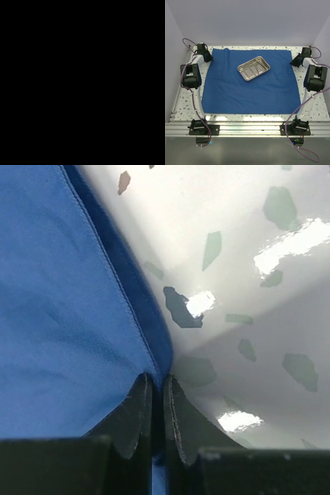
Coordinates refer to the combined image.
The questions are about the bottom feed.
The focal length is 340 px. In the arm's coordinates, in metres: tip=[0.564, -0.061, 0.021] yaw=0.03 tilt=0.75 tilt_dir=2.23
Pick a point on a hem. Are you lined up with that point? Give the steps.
Hem: at (157, 381)
Spot straight below the gripper: (161, 380)
Offset right in the image ≈ 0.004 m
Offset up in the image ≈ 0.004 m
Image right, in the arm's axes = (cos(yaw), sin(yaw)) = (cos(0.03), sin(0.03)) = (1.000, 0.030)
Image up, in the arm's axes = (-sin(yaw), cos(yaw)) = (-0.030, 1.000)
Move = offset right × image right + offset up × image up = 0.004 × (1.000, 0.030) + 0.004 × (-0.030, 1.000) = (0.004, 0.004) m
New position = tip + move = (0.564, -0.061) + (0.004, 0.004) = (0.568, -0.057) m
Length of the move = √(0.004² + 0.004²) = 0.006 m
Lined up (within 0.02 m)? 0.006 < 0.02, so yes
